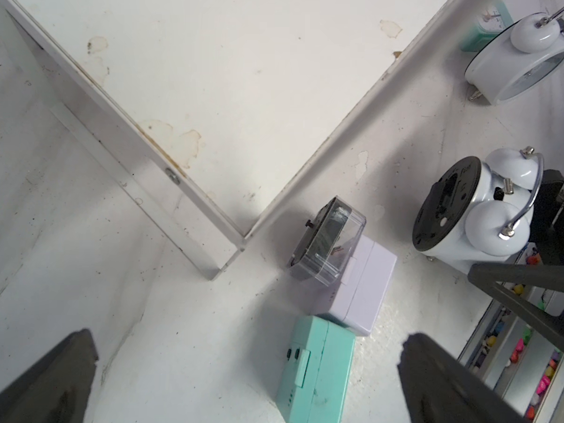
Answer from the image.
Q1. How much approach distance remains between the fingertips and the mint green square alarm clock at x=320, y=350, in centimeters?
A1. About 6.9 centimeters

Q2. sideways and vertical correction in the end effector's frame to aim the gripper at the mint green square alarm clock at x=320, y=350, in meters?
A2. 0.043 meters right, 0.097 meters down

